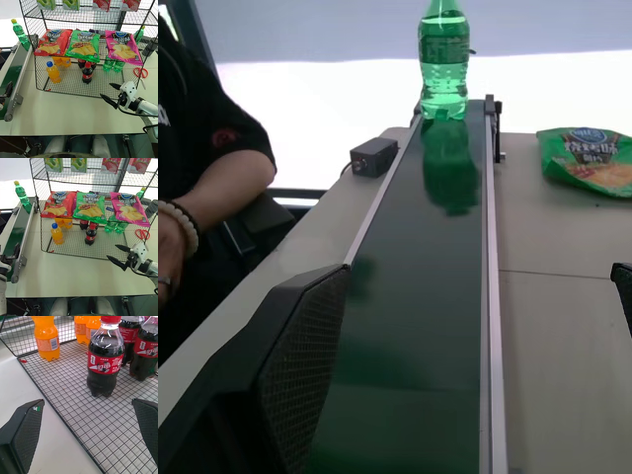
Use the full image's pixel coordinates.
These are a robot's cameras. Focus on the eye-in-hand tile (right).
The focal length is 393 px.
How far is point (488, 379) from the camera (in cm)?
17.1
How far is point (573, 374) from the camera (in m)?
0.25
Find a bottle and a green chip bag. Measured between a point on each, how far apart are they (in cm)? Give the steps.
Bottle: at (444, 59), depth ≈ 47.7 cm
Green chip bag: at (603, 160), depth ≈ 49.2 cm
Gap across the image ≈ 23.4 cm
Depth gap = 49.2 − 47.7 = 1.5 cm
Total distance = √(gap across the image² + depth gap²) = √(23.4² + 1.5²) = 23.4 cm
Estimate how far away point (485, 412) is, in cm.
15.8
